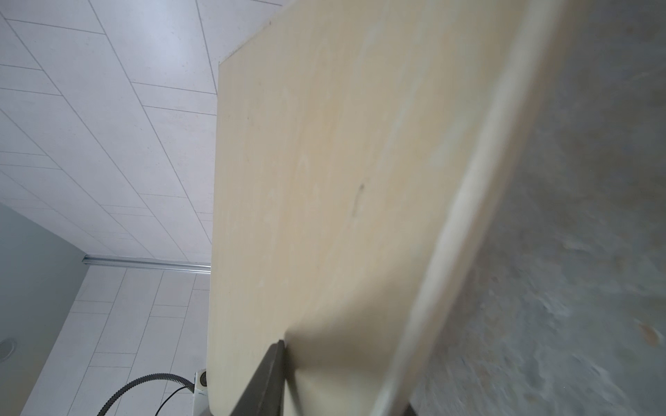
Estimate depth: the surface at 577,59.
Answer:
0.157 meters
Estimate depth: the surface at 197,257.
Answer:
0.897 meters
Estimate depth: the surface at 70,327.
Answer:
0.817 meters
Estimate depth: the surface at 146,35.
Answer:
0.321 meters
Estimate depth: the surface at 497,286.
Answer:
0.204 meters
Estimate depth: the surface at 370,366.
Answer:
0.063 meters
